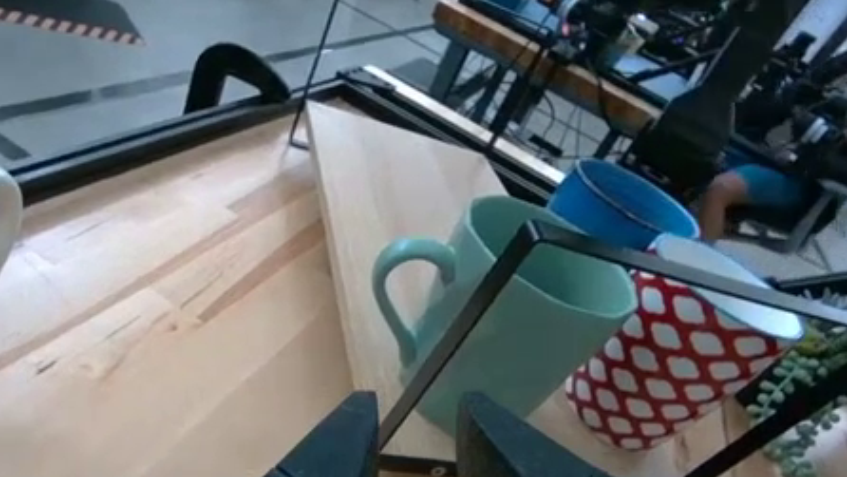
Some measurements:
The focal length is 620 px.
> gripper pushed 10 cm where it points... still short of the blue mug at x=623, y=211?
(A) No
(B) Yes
(B) Yes
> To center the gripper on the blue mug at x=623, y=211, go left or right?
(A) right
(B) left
(A) right
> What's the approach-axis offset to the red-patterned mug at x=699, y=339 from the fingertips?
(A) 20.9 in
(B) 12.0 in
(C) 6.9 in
(C) 6.9 in
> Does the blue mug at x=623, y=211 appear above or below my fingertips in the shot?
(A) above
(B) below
(A) above
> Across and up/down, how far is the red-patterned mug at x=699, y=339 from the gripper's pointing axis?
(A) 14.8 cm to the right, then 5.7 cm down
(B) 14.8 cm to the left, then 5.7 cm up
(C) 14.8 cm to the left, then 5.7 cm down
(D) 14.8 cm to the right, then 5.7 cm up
(A) 14.8 cm to the right, then 5.7 cm down
